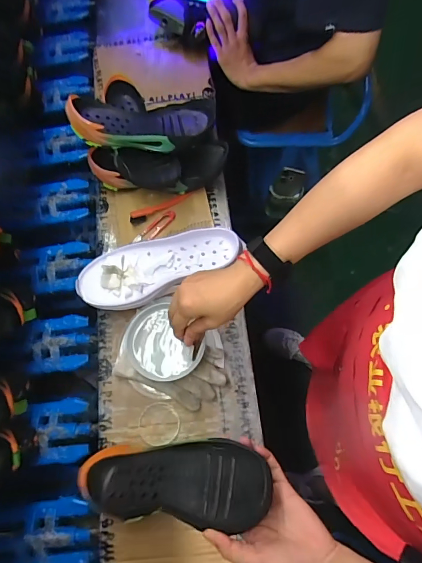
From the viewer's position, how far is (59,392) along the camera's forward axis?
2.574 feet

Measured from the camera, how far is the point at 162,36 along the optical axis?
83.0cm

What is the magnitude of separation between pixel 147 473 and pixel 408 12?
0.938 meters

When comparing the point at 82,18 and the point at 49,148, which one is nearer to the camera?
the point at 49,148

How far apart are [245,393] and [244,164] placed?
2.431 feet

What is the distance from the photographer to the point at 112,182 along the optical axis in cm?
64.9

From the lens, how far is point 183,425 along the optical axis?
552 millimetres

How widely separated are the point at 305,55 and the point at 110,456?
0.742 meters

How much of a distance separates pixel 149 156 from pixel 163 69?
28.4 cm

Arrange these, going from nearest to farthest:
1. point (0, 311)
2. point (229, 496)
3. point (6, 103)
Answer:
1. point (229, 496)
2. point (0, 311)
3. point (6, 103)

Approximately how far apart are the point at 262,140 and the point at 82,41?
1.633 feet

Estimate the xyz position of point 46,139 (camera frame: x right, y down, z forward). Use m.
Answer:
(-0.348, -0.301, 0.791)

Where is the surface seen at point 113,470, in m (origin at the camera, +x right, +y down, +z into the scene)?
(-0.128, 0.247, 0.489)

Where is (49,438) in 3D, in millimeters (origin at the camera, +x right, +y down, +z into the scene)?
(-252, 245, 582)

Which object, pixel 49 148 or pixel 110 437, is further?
pixel 49 148

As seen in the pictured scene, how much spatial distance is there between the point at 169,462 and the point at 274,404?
821 mm

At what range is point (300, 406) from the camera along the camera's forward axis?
4.038 ft

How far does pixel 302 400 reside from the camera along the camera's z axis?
123.0cm

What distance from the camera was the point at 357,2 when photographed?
2.252 feet

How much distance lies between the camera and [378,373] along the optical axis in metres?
0.391

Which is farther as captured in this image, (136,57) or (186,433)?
(136,57)

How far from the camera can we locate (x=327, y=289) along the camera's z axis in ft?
4.681

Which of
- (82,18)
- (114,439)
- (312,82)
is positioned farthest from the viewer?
(82,18)
